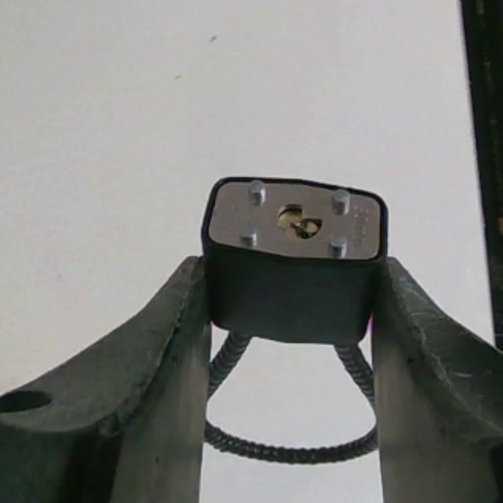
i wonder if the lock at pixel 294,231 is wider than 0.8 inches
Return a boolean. True
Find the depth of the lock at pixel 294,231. Roughly 12.3 centimetres.
